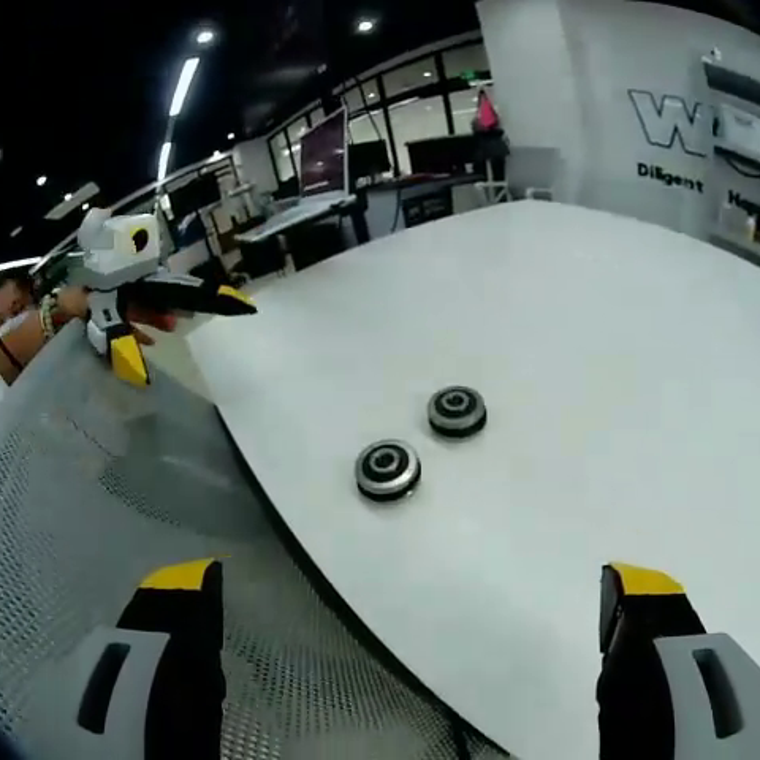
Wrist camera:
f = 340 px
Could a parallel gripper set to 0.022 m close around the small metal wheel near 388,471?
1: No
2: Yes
1
